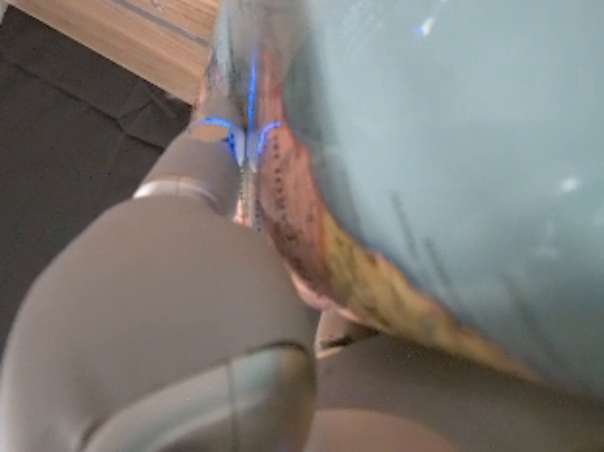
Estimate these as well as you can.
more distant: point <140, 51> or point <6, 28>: Point <6, 28>.
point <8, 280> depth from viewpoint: 85.4 centimetres.
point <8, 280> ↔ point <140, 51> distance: 58.2 centimetres.
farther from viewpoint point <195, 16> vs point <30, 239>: Point <30, 239>.
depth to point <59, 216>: 83.2 centimetres.
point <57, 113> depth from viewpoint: 84.2 centimetres.
